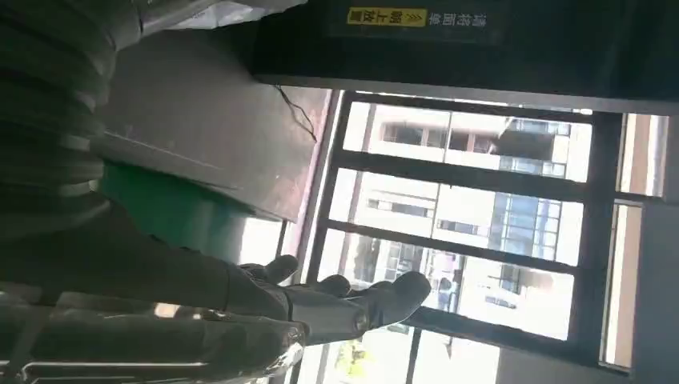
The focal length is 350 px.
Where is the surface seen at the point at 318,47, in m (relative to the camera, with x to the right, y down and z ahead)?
(-0.025, -0.169, 0.397)

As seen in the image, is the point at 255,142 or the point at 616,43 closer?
the point at 616,43

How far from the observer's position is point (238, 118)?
0.43m

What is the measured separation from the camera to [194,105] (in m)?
0.34

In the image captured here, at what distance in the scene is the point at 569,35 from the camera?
324 mm

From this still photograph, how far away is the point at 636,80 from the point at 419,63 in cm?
19.5

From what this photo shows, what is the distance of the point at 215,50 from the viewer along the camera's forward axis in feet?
1.16

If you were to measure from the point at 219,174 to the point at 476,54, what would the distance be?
0.31 meters

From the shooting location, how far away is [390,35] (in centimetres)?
37.4

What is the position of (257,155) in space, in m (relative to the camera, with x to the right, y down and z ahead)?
(-0.120, -0.057, 0.504)

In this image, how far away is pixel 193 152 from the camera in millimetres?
354

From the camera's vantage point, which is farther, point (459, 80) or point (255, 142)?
point (255, 142)

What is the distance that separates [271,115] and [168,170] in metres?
0.23

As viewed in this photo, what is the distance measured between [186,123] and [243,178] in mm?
150

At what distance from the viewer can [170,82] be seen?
0.996ft

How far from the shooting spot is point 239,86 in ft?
1.37

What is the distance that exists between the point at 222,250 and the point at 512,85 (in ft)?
1.42

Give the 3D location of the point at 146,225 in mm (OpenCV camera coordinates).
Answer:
(-203, 32, 362)

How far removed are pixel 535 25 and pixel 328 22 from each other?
213 millimetres

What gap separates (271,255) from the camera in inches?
27.76
